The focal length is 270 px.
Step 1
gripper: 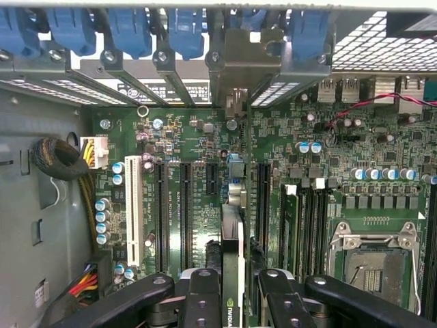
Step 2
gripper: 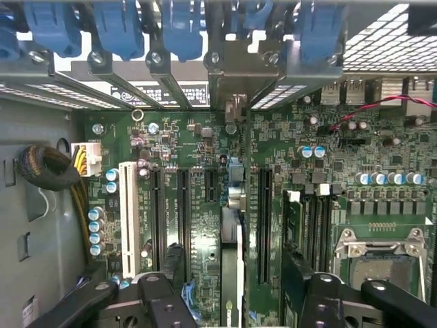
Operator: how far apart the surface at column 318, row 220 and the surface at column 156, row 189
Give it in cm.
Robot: ~13 cm.
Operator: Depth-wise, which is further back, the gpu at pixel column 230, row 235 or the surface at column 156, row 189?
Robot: The surface at column 156, row 189.
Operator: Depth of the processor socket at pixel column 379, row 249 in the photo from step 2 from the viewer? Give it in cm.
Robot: ~21 cm.
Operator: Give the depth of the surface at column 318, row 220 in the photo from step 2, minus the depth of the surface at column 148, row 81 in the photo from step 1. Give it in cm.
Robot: 8 cm.
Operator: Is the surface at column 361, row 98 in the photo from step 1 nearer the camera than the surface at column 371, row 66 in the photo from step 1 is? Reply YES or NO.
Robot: NO.
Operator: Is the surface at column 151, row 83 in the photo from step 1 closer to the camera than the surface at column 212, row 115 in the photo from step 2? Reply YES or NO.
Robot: YES.
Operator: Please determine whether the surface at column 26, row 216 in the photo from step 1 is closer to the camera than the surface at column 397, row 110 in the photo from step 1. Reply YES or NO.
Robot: YES.
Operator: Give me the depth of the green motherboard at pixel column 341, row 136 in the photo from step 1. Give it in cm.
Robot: ~21 cm.
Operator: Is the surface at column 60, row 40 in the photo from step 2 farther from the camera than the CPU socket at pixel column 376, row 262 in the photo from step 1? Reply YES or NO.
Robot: NO.
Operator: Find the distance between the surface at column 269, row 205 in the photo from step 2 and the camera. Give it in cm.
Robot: ~21 cm.
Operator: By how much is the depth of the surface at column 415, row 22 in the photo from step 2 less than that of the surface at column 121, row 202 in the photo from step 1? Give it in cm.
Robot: 14 cm.
